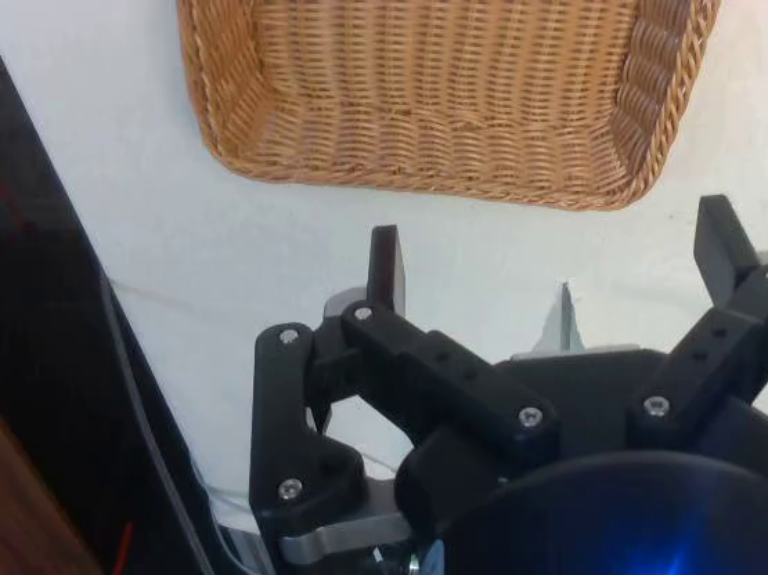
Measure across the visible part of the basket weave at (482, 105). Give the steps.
Real span: about 29.9 cm
Endpoints: (194, 105), (685, 105)
Apparent span = 685 - 194 = 491 px
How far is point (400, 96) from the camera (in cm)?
56.6
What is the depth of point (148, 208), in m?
0.651
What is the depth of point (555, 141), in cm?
58.1
